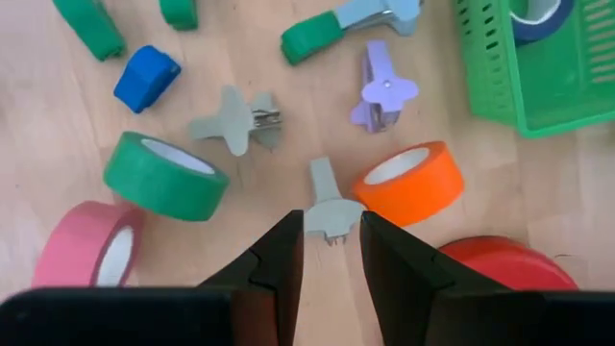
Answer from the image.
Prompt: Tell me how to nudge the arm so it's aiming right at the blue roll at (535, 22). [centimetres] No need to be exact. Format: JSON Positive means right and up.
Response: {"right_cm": 14, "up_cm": 8}

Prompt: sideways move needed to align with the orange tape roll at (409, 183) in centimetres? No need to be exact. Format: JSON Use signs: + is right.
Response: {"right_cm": 4}

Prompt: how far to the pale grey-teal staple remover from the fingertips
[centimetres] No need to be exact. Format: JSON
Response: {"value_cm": 7}

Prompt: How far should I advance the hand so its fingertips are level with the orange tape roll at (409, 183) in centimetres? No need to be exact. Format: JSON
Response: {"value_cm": 6}

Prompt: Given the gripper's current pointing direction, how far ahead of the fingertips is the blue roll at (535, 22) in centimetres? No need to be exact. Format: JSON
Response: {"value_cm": 12}

